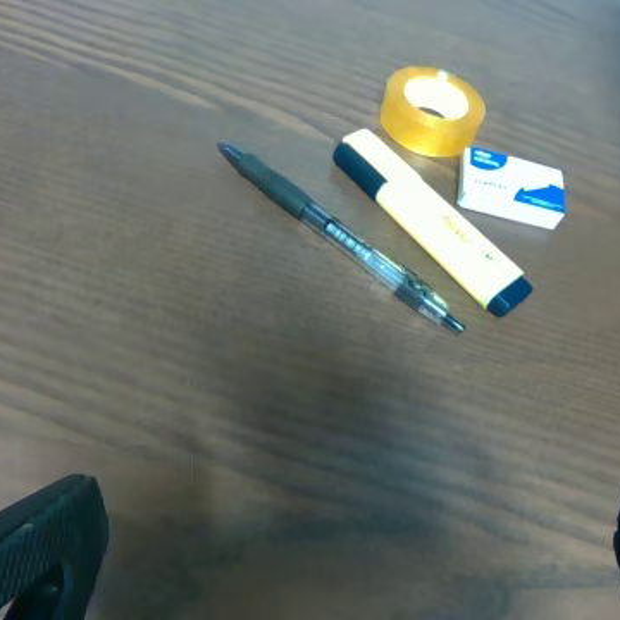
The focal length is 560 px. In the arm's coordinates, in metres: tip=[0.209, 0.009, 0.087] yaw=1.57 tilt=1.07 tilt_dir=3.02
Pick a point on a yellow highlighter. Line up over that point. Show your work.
Yellow highlighter: at (458, 247)
Spot straight below the gripper: (287, 592)
Error right in the image ≈ 0.064 m
Error up in the image ≈ 0.141 m
Image right, in the arm's axes = (cos(yaw), sin(yaw)) = (cos(1.57), sin(1.57)) = (0.001, 1.000)
Image up, in the arm's axes = (-sin(yaw), cos(yaw)) = (-1.000, 0.001)
Move = error right × image right + error up × image up = 0.064 × (0.001, 1.000) + 0.141 × (-1.000, 0.001) = (-0.141, 0.064) m
Target = tip + move = (0.209, 0.009) + (-0.141, 0.064) = (0.068, 0.073) m
Length of the move = √((-0.141)² + 0.064²) = 0.155 m
Lined up to begin with (within 0.02 m)? 0.155 ≥ 0.02, so no
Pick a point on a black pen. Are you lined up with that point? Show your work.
Black pen: at (286, 195)
Spot straight below the gripper: (287, 592)
Error right in the image ≈ -0.014 m
Error up in the image ≈ 0.161 m
Image right, in the arm's axes = (cos(yaw), sin(yaw)) = (cos(1.57), sin(1.57)) = (0.001, 1.000)
Image up, in the arm's axes = (-sin(yaw), cos(yaw)) = (-1.000, 0.001)
Move = error right × image right + error up × image up = -0.014 × (0.001, 1.000) + 0.161 × (-1.000, 0.001) = (-0.161, -0.014) m
Target = tip + move = (0.209, 0.009) + (-0.161, -0.014) = (0.048, -0.005) m
Length of the move = √((-0.161)² + (-0.014)²) = 0.162 m
Lined up (within 0.02 m)? 0.162 ≥ 0.02, so no
